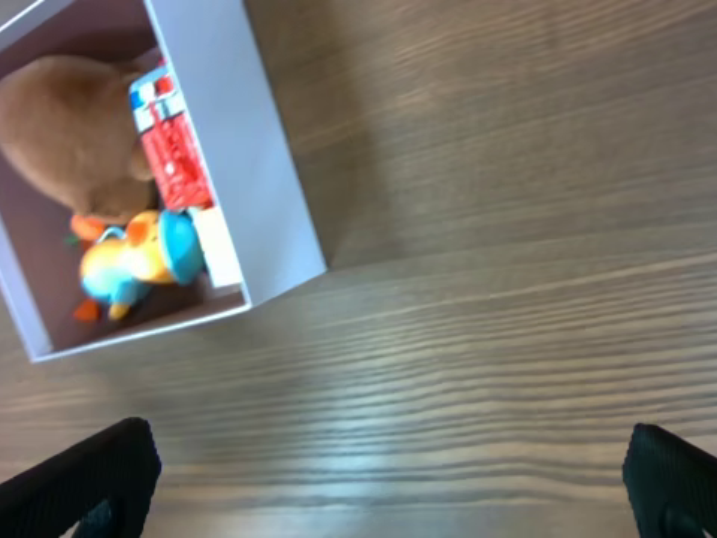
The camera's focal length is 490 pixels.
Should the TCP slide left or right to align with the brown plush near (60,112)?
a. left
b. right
a
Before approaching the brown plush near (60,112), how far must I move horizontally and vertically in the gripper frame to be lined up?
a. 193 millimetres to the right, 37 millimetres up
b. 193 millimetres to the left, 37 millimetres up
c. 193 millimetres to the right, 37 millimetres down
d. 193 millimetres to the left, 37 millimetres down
b
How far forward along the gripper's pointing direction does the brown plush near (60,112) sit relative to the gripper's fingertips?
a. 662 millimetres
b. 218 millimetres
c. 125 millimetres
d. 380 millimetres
b
